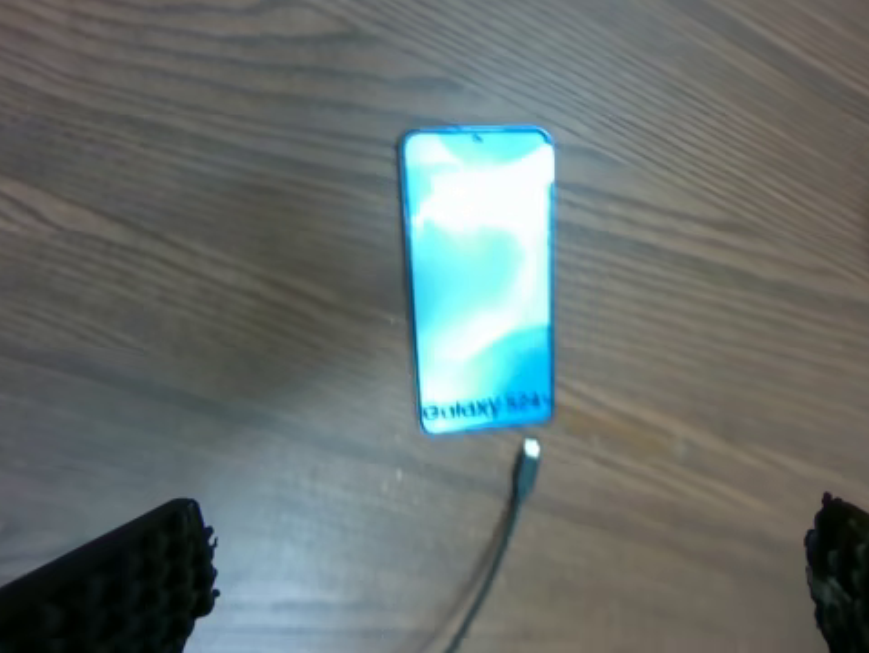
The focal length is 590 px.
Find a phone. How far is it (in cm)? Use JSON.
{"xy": [475, 168], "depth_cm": 28.9}
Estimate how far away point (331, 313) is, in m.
0.30
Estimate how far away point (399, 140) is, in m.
0.29
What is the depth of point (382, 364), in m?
0.31
